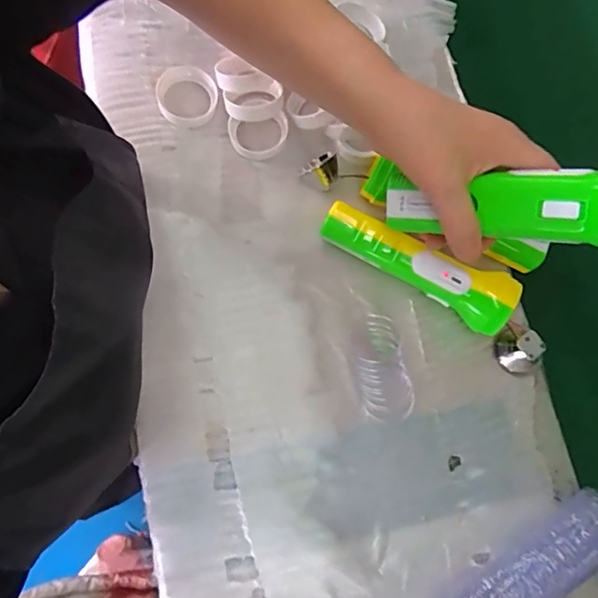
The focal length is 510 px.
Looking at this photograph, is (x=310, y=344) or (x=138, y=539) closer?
(x=310, y=344)

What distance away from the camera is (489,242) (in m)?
0.34

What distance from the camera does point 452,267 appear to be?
15.44 inches

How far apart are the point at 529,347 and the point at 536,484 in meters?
0.11

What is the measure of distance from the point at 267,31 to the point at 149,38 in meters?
0.18

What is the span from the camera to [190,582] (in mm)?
378

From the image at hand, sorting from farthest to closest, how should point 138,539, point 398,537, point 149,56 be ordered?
point 138,539, point 149,56, point 398,537

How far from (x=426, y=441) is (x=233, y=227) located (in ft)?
0.78

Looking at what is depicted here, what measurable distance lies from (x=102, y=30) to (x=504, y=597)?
0.55 metres

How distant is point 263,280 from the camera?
42.8cm

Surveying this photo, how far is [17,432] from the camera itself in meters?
0.22

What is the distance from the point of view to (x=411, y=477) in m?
0.40

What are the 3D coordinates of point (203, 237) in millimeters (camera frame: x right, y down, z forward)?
(-80, -52, 425)

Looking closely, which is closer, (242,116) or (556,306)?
(242,116)

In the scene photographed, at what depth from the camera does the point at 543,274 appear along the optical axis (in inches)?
20.51

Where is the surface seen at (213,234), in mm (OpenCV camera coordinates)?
(-72, -55, 428)

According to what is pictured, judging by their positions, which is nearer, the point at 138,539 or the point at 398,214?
the point at 398,214

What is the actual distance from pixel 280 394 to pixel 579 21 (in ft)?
1.70

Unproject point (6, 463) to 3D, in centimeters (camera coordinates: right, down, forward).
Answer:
(-12.9, 7.3, 22.3)

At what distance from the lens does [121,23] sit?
44.3 cm

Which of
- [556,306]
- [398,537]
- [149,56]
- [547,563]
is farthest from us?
[556,306]

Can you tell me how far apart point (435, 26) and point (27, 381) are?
1.517 ft

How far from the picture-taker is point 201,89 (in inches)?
17.36
